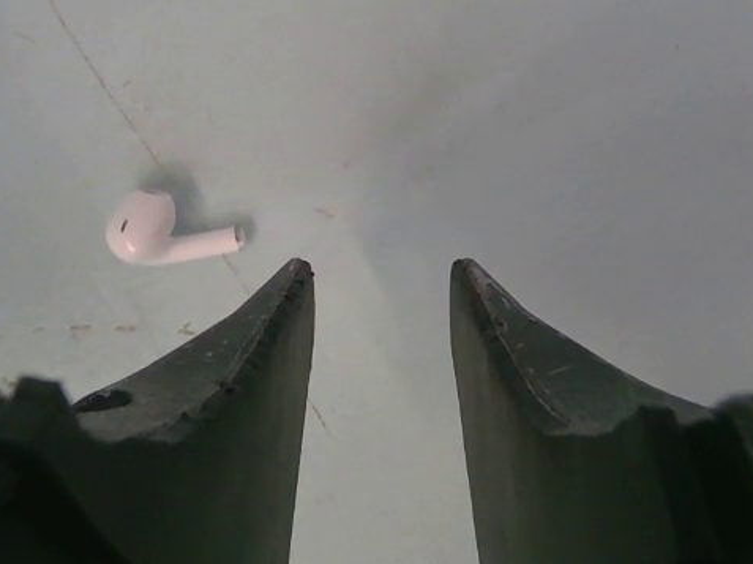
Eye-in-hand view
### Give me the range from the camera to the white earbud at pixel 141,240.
15.8 cm.

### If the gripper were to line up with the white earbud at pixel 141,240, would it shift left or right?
Left.

